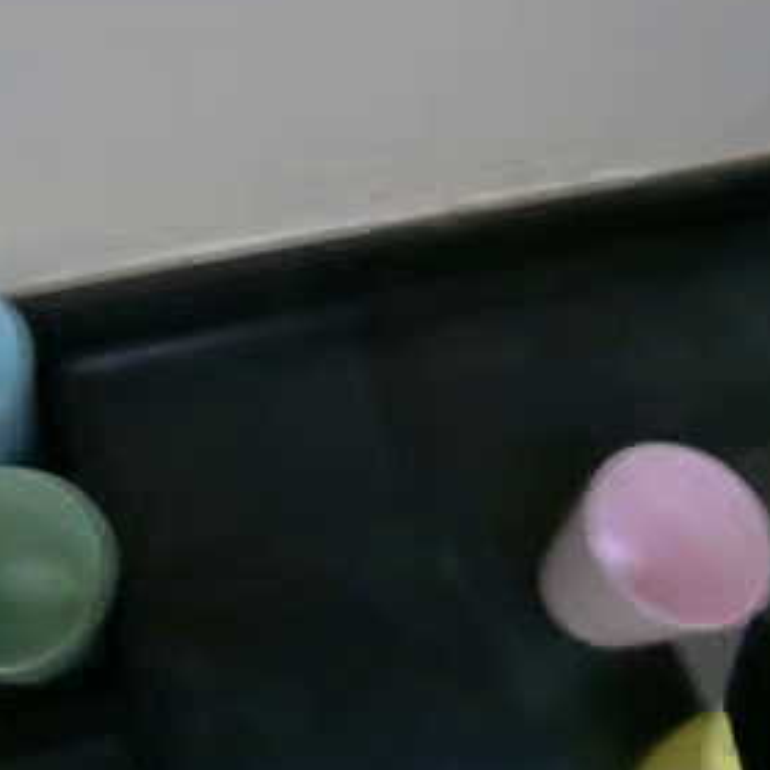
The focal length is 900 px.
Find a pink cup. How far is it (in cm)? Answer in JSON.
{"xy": [660, 545], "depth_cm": 38.8}
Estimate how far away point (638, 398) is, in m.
0.479
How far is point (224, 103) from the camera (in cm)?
34.8
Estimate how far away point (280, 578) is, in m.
0.404
